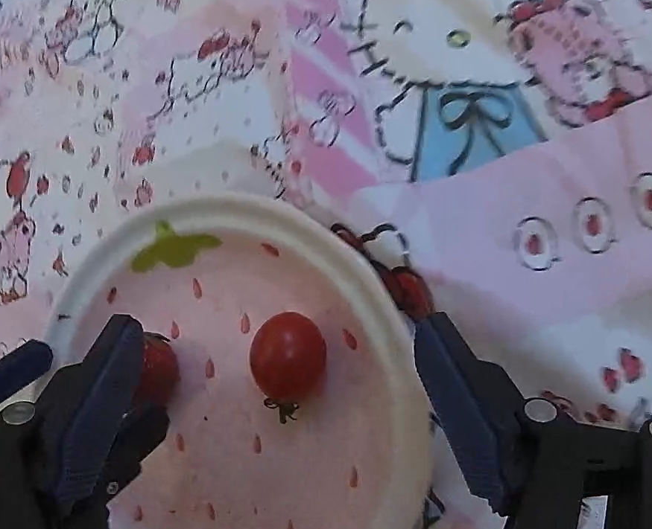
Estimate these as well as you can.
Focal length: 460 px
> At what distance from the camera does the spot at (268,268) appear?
Its depth is about 7.5 in.
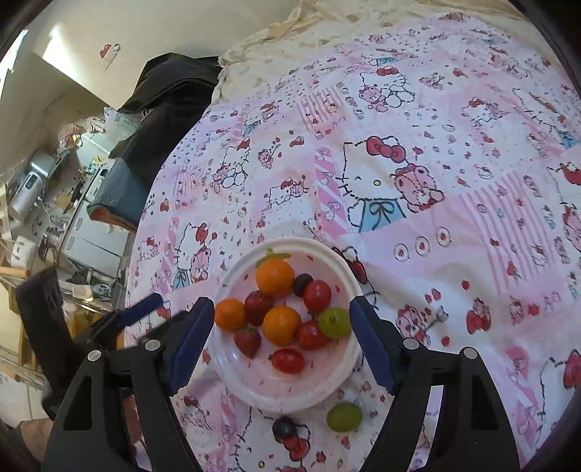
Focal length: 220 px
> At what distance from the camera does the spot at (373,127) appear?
Its depth is about 10.3 in.
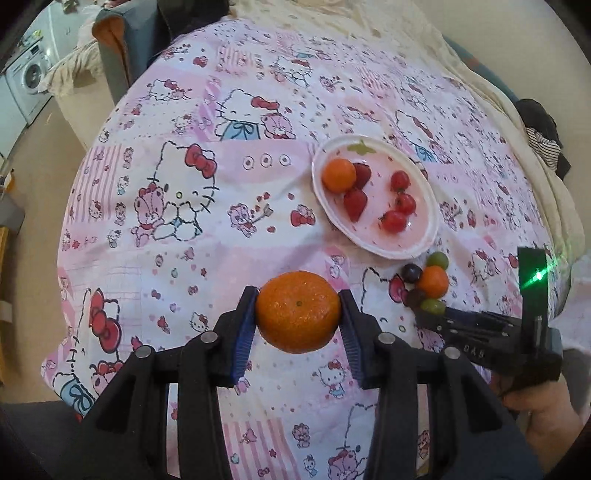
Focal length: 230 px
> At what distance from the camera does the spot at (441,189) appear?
Its depth is about 12.7 in.
